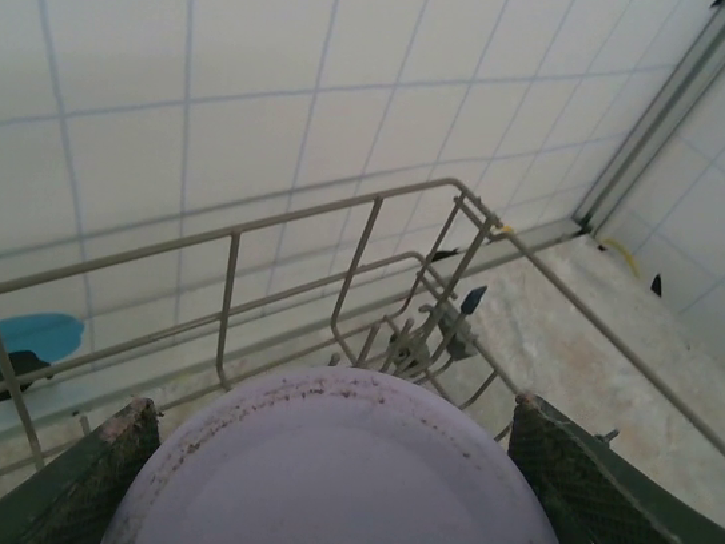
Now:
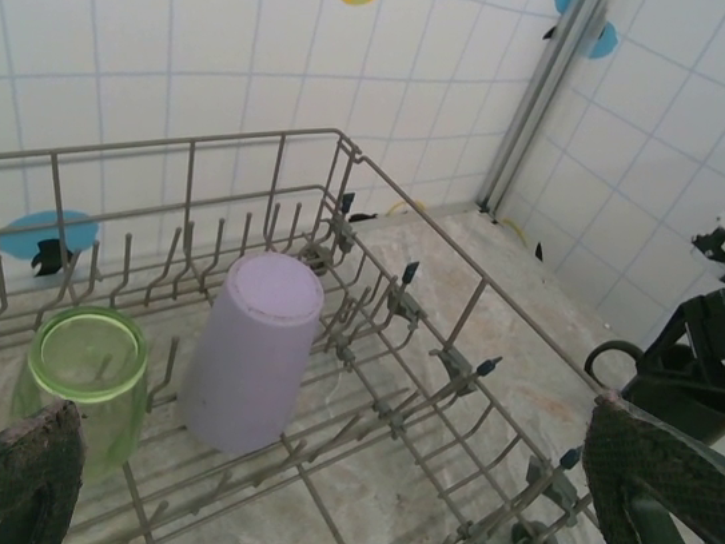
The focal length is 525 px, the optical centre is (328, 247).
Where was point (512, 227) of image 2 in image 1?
[620, 253]
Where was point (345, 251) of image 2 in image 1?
[455, 357]
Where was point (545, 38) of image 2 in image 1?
[714, 5]
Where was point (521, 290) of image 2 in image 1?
[665, 366]
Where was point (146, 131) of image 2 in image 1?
[150, 192]
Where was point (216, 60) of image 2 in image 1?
[265, 74]
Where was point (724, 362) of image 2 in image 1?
out of view
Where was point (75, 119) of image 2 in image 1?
[29, 190]
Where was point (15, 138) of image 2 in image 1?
out of view
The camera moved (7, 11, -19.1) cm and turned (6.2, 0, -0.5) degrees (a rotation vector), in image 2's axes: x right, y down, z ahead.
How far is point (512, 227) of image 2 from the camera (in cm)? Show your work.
In image 1: (620, 253)
Lens distortion: small
With the camera's turn undone = (620, 253) rotated by (-6.2, 0, 0.5) degrees = (622, 313)
Disparity in x = 622 - 512 = 110 px
Pixels from centre = 622 - 328 = 294 px
Depth = (focal length × move right - pixels from centre × move ahead) / disparity = (525 × 7 - 294 × (-19.1)) / 110 = (3675 - (-5615.4)) / 110 = 9290.4 / 110 = 84.5 cm
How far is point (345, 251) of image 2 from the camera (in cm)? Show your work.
In image 1: (455, 357)
Lens distortion: small
With the camera's turn undone = (455, 357) rotated by (-6.2, 0, 0.5) degrees = (457, 419)
Disparity in y = 419 - 251 = 168 px
Pixels from centre = 419 - 247 = 172 px
Depth = (focal length × move down - pixels from centre × move ahead) / disparity = (525 × 11 - 172 × (-19.1)) / 168 = (5775 - (-3285.2)) / 168 = 9060.2 / 168 = 53.9 cm
